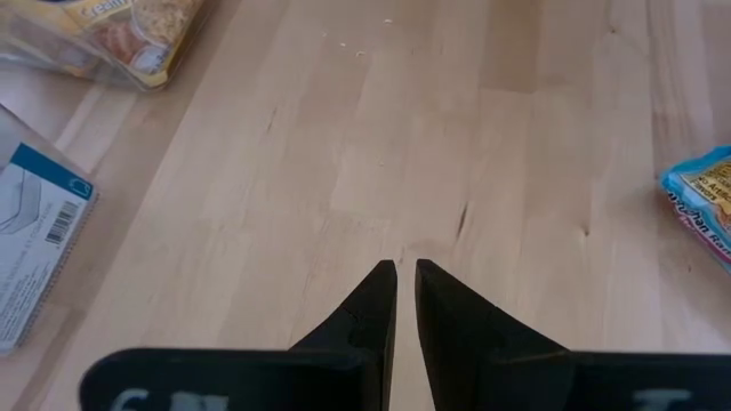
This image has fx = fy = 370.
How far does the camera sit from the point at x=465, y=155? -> 11.4in
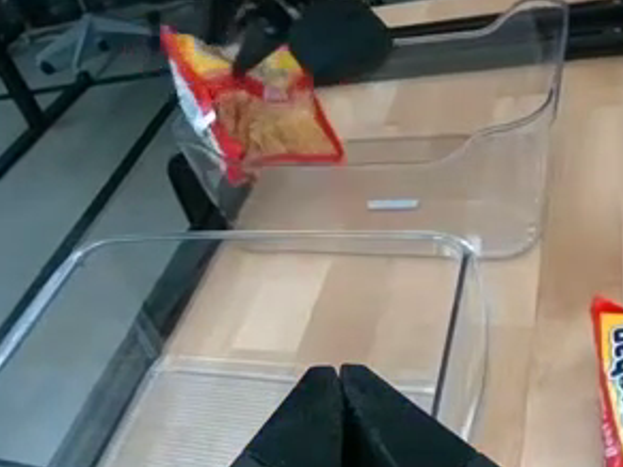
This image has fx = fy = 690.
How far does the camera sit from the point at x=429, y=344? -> 16.4in
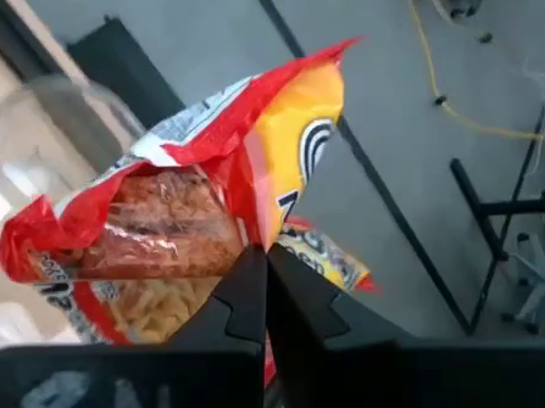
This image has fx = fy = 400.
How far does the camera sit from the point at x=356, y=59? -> 77.9in
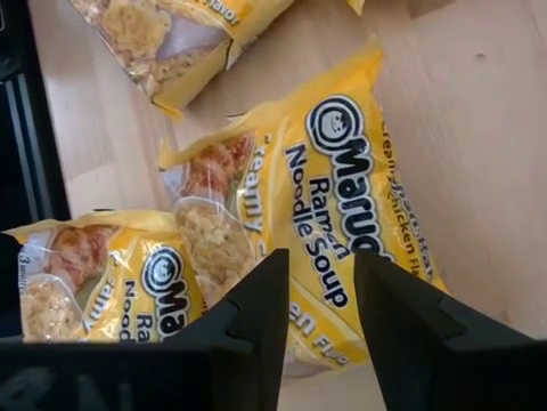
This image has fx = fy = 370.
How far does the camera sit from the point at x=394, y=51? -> 7.1in
